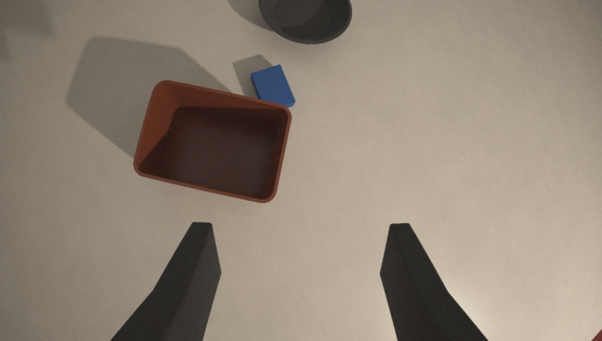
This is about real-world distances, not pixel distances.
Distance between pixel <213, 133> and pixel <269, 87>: 0.059 metres
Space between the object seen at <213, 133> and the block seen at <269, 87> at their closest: 0.008 metres
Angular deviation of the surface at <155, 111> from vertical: 0 deg
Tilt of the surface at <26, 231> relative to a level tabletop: 0 deg
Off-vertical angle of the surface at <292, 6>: 90 deg
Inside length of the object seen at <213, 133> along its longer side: 0.089 metres
